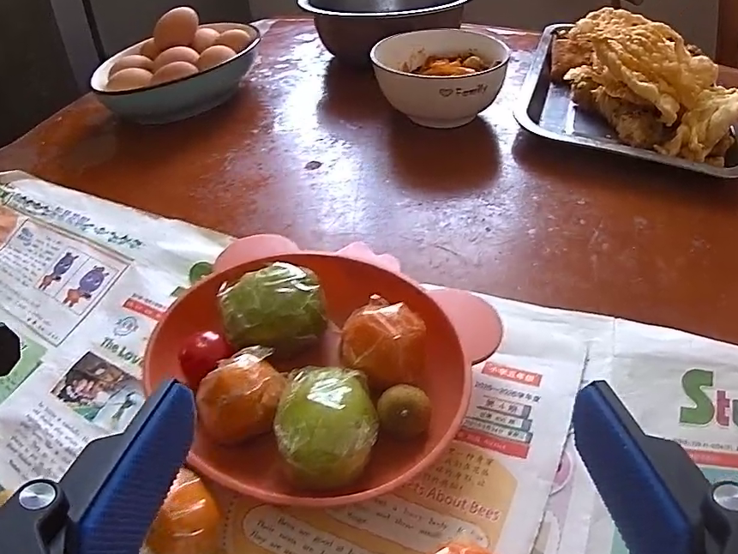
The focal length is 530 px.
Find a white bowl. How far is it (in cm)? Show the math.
Pixel: (434, 102)
Endpoints: (376, 78), (505, 78)
Span in the image = 505 - 376 = 129 px
True span ≈ 10.1 cm
Depth = focal length × true span / span in the image = 530 × 10.1 / 129 = 41.5 cm
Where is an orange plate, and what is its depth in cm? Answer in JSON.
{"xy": [253, 470], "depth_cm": 20.7}
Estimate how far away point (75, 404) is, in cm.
24.3
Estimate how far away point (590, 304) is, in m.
0.28
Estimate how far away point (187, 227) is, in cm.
33.8
